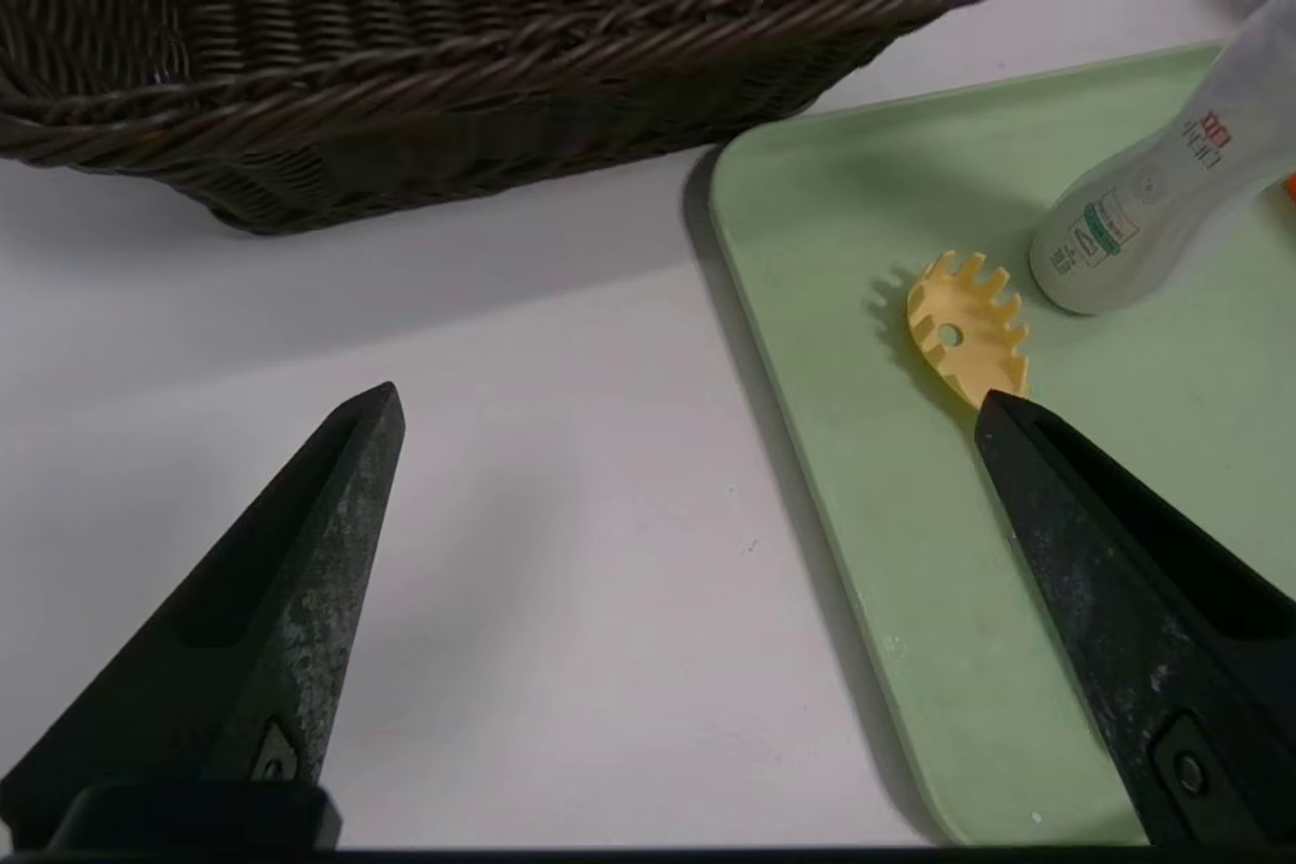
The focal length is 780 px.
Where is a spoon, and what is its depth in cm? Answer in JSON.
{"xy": [966, 333], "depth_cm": 28.0}
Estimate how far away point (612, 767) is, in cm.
23.2
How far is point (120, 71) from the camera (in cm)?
24.0
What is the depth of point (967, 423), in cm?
27.5
